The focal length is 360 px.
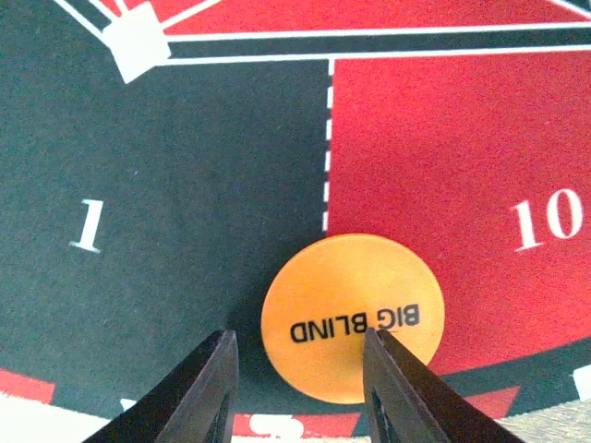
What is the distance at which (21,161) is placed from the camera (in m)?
0.086

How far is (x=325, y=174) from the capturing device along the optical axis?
0.296 feet

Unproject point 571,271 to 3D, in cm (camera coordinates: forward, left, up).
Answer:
(9.9, -7.7, -1.4)

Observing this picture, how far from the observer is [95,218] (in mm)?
90

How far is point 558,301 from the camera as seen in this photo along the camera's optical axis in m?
0.100

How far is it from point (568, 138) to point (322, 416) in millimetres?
101

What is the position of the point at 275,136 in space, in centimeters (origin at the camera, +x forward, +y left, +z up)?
(8.8, 0.4, 2.1)

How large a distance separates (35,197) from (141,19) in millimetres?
50

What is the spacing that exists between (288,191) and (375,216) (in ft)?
0.076

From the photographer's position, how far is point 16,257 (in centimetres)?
9.1

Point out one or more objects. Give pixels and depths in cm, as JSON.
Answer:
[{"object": "orange disc", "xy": [343, 309], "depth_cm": 9.4}, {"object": "mat", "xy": [167, 149], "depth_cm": 8.7}]

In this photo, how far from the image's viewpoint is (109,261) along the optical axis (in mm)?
92

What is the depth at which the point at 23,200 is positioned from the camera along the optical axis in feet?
0.289

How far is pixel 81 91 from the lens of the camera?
0.274 feet

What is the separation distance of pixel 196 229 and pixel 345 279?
0.040 m
